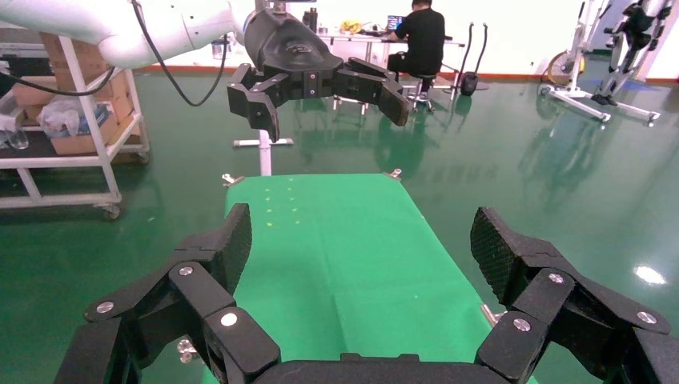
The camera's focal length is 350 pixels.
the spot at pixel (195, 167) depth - 254.0 cm
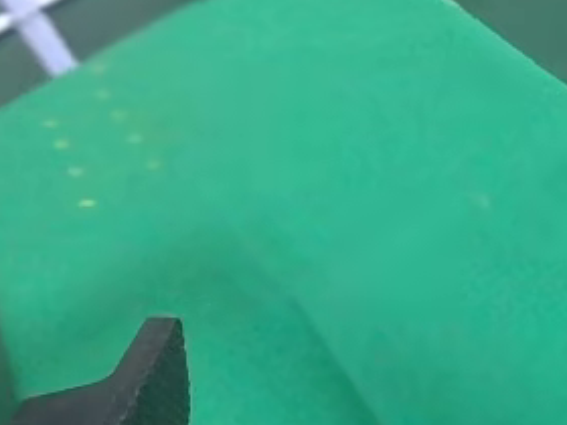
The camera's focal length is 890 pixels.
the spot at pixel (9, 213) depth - 108.4 cm
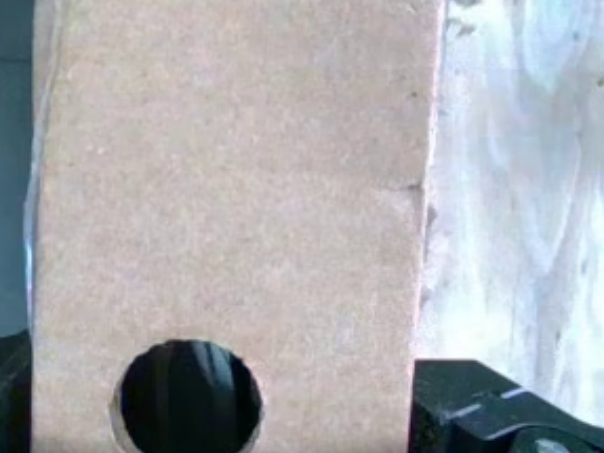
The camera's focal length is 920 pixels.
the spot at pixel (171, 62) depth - 11.8 cm
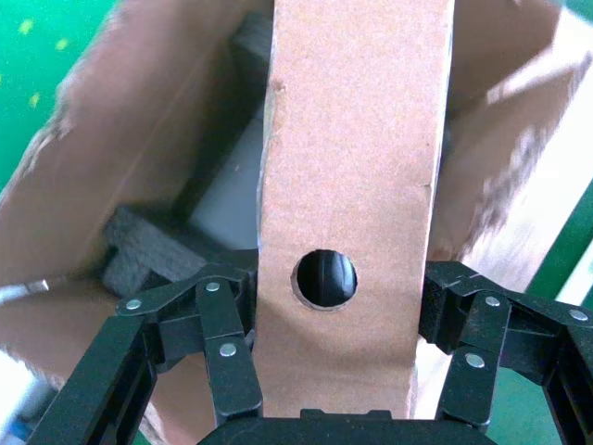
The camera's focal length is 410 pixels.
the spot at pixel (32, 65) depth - 52.2 cm
